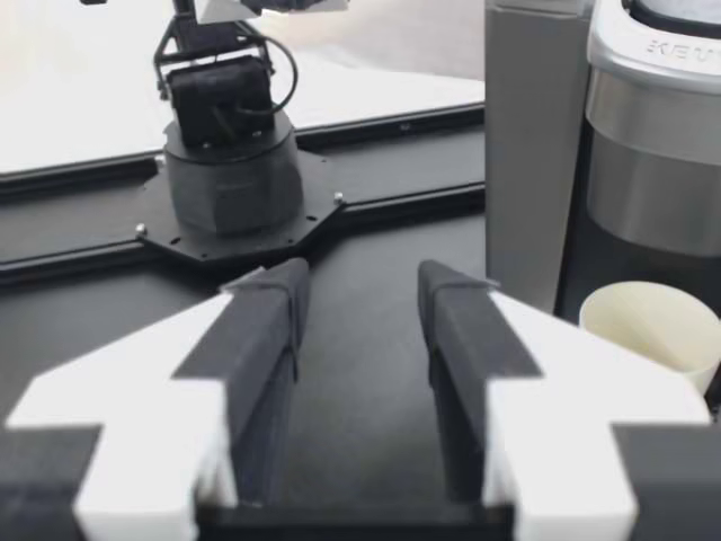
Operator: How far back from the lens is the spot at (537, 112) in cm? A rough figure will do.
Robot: It's about 40 cm away.
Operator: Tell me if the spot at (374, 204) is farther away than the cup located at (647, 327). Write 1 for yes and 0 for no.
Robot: 1
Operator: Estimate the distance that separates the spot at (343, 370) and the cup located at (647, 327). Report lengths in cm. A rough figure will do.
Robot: 22 cm or so.
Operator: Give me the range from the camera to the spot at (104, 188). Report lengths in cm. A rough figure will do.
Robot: Depth: 79 cm.
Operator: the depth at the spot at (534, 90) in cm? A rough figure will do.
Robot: Close to 40 cm.
